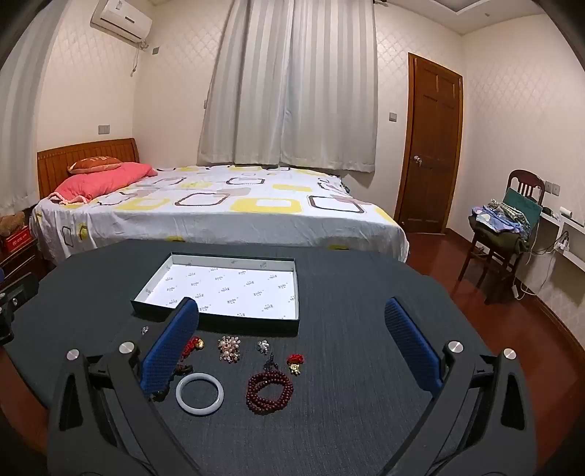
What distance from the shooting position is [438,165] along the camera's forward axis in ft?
6.608

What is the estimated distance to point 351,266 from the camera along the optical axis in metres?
0.619

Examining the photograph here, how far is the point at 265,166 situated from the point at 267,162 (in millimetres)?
64

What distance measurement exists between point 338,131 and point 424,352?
81.73 inches

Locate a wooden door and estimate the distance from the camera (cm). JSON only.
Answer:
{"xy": [431, 147], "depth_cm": 193.7}

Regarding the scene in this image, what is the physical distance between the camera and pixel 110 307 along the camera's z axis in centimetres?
35.2

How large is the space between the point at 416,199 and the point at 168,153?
2.679 m

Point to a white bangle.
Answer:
[199,393]

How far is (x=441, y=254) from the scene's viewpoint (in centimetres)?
187.1

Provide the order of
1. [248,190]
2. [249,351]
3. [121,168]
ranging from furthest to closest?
1. [121,168]
2. [248,190]
3. [249,351]

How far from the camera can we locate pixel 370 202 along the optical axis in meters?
2.194

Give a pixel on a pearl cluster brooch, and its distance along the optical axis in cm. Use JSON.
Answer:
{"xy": [229, 348], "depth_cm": 31.0}

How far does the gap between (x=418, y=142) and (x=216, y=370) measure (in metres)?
2.466

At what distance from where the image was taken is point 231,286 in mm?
479

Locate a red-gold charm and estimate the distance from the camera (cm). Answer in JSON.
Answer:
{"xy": [295, 363], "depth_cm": 30.6}

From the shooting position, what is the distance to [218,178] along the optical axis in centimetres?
139.4

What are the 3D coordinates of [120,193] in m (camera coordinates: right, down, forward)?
(-0.993, -0.245, 1.006)

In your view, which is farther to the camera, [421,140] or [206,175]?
[421,140]

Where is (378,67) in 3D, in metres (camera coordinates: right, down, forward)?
(0.865, -1.680, 1.648)

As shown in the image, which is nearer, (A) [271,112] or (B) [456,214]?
(A) [271,112]

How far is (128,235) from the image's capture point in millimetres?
721
